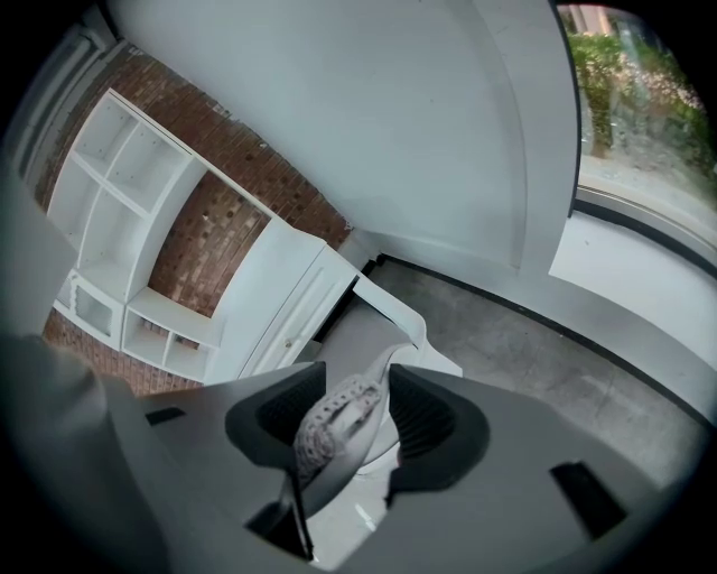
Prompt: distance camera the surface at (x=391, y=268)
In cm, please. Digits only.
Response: 124.2

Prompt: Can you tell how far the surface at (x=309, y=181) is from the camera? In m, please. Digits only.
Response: 0.899

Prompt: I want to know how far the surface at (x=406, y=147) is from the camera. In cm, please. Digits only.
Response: 34.8

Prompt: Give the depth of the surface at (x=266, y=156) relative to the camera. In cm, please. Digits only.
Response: 73.1

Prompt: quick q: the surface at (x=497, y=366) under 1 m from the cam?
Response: yes

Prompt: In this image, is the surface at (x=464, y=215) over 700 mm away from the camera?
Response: no

